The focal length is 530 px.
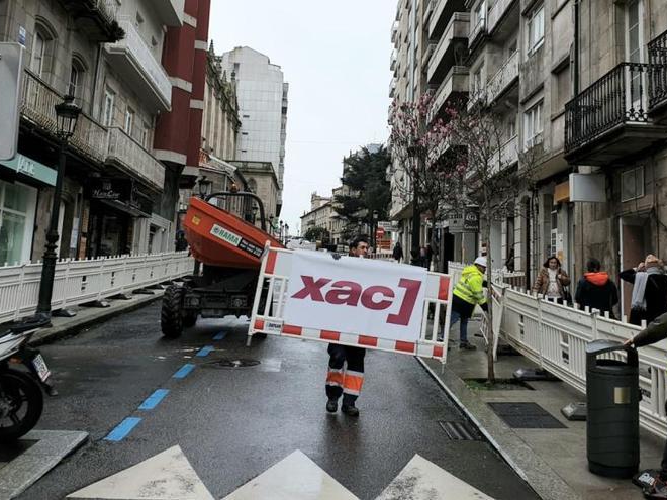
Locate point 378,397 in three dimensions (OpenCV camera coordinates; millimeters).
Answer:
(576, 1889, 6723)

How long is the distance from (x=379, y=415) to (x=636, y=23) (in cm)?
1143

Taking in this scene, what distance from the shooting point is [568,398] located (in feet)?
22.2

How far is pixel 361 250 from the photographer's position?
6.66 meters

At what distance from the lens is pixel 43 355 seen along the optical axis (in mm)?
8430

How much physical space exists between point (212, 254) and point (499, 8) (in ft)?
56.6

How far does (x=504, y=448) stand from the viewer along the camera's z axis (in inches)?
188

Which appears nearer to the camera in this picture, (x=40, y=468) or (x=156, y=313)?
(x=40, y=468)

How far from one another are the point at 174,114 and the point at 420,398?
24.0 m

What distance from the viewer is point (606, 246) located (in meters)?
12.4

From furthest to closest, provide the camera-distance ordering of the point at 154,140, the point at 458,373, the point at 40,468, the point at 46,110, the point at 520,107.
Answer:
the point at 154,140, the point at 520,107, the point at 46,110, the point at 458,373, the point at 40,468

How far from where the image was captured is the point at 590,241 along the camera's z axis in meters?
13.2

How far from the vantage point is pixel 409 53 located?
140 feet

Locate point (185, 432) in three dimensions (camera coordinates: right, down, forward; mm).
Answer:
(-1408, 1741, 5023)

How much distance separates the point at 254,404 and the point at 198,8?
29.8m

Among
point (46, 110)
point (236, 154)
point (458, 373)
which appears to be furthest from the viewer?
point (236, 154)

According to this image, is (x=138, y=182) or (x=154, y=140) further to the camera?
(x=154, y=140)

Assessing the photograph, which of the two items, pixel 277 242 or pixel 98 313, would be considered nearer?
pixel 277 242

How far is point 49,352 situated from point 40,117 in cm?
821

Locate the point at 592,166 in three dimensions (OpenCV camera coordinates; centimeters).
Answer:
(625, -202, 1260)

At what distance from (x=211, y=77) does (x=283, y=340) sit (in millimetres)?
38798

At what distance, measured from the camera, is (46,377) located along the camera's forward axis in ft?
15.0

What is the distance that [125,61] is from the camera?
20.8 meters
